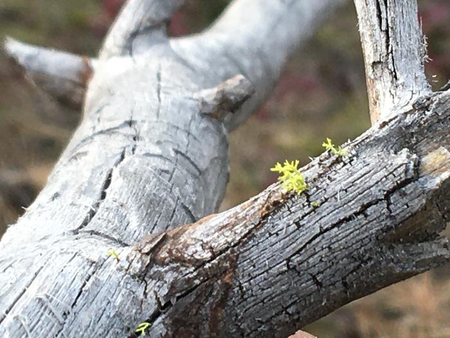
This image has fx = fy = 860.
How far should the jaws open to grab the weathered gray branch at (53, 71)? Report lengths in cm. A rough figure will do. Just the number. 2
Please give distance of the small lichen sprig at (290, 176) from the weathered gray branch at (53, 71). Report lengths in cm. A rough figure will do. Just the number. 18
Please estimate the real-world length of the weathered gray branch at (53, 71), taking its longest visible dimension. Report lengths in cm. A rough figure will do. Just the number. 4
